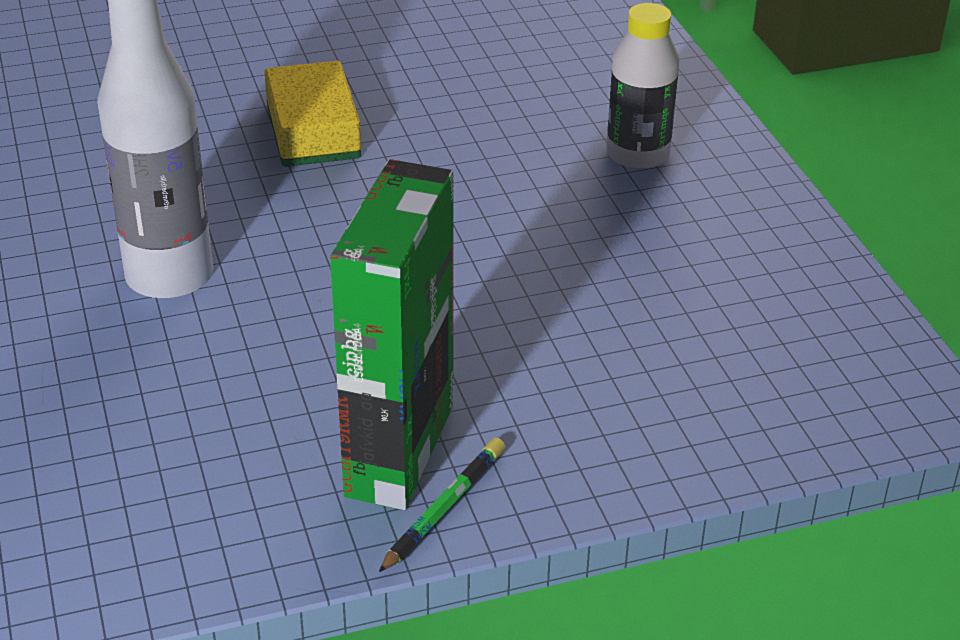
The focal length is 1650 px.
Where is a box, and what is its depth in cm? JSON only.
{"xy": [394, 331], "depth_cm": 87.0}
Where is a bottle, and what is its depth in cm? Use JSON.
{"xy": [643, 90], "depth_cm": 119.1}
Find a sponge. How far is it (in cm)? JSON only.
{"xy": [312, 113], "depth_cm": 122.5}
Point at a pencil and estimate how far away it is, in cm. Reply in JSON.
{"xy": [443, 503], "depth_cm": 94.6}
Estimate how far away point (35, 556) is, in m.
0.923
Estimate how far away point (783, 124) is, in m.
2.705
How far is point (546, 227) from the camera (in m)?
1.173
